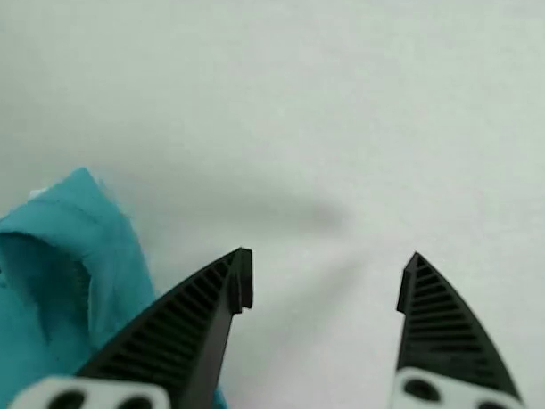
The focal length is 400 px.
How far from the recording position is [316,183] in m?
0.136

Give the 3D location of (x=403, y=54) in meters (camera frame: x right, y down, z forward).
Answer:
(0.039, -0.044, 0.120)

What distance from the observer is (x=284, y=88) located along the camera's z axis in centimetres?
12.4

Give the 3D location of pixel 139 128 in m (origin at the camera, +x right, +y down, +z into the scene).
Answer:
(-0.042, -0.024, 0.128)

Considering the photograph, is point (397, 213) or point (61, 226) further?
point (397, 213)

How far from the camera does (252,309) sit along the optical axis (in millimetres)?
158

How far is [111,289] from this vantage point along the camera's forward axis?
116 mm

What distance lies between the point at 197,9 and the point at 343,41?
4.3cm

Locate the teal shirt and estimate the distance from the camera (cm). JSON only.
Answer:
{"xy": [47, 294], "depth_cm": 11.2}

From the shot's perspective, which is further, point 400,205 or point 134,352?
point 400,205

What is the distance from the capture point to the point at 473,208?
14.0cm

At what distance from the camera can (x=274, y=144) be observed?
0.131m

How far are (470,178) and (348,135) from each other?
0.146 feet

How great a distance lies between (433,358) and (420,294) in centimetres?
2.3

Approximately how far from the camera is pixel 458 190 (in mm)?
137

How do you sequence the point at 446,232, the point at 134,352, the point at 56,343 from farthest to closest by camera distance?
the point at 446,232
the point at 56,343
the point at 134,352

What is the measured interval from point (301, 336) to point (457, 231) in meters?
0.072

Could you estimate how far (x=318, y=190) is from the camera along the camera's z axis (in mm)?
137
